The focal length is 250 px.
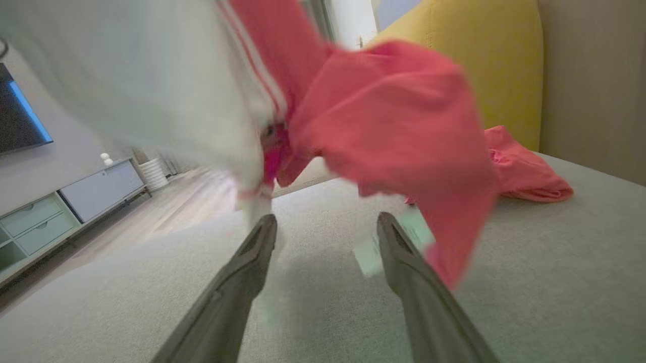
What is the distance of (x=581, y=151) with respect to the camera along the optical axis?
0.547 meters

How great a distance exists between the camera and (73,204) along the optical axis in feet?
6.250

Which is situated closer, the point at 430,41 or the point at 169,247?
the point at 169,247

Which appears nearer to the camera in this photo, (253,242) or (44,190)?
(253,242)

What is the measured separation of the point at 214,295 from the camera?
0.069 m

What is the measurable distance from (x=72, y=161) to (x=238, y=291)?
10.920ft

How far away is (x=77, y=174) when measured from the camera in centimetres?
233.9

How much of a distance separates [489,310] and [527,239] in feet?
0.305

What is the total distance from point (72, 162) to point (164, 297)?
3.053m

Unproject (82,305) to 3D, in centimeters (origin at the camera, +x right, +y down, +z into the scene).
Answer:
(-35.8, 15.5, 35.3)

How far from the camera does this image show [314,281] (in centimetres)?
25.8

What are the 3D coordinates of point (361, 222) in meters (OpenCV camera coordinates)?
(0.050, 0.027, 0.324)

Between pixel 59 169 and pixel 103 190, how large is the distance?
1.516ft

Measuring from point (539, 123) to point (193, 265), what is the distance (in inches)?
32.96

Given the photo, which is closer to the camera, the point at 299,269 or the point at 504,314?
the point at 504,314

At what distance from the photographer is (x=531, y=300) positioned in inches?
7.23

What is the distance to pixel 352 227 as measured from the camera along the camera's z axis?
31.9 centimetres

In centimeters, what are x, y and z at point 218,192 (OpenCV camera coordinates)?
(-89.0, -7.4, 211.6)

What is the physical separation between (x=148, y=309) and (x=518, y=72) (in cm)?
83.1

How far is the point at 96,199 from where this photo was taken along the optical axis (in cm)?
212.1

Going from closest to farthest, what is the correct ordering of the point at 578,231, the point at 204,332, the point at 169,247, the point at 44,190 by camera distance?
the point at 204,332
the point at 578,231
the point at 169,247
the point at 44,190

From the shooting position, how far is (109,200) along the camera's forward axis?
7.398 ft

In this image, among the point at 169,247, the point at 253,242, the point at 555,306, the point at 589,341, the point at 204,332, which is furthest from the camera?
the point at 169,247
